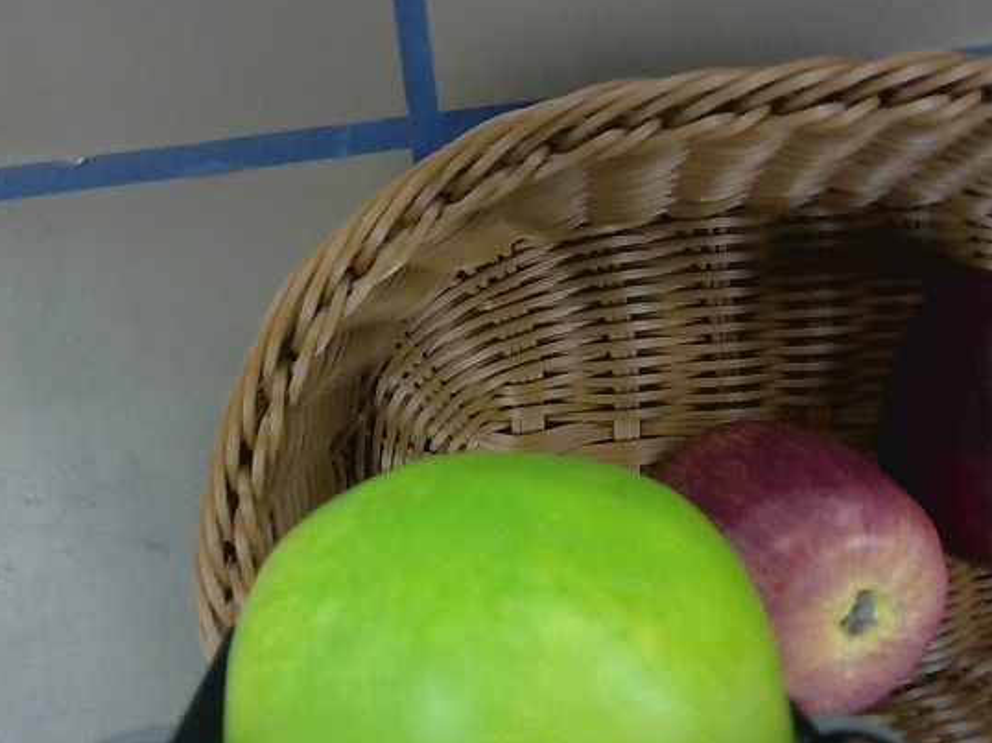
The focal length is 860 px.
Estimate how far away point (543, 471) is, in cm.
13.0
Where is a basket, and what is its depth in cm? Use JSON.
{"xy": [633, 264], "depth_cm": 26.9}
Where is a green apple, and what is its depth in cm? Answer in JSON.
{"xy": [482, 622], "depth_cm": 10.9}
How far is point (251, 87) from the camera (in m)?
0.261
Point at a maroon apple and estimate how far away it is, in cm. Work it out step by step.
Position in the image: (935, 443)
Endpoints: (936, 286), (936, 528)
Span in pixels = 528 - 286 = 242 px
Actual span ≈ 7.0 cm
Depth = focal length · actual span / span in pixels = 860 · 7.0 / 242 = 24.9 cm
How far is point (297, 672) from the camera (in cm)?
11.2
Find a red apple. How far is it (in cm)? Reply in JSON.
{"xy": [838, 548], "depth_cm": 21.8}
